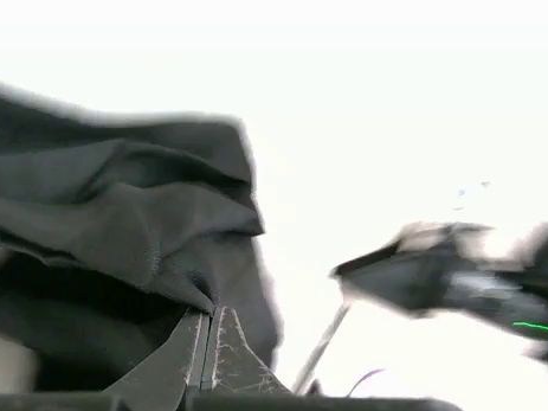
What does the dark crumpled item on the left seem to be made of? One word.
Fabric

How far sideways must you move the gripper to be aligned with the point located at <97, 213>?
6.8 cm left

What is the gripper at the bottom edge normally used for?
It is normally used for grasping and holding objects.

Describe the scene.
A dark, crumpled piece of cloth lies on a bright white surface at the left, with the gripper's dark tips reaching it from the bottom edge. At the right is a blurry dark mechanical-looking object with a small bright green line on it.

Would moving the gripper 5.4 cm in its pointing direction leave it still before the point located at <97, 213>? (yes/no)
yes

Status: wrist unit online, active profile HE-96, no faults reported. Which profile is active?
Profile HE-96

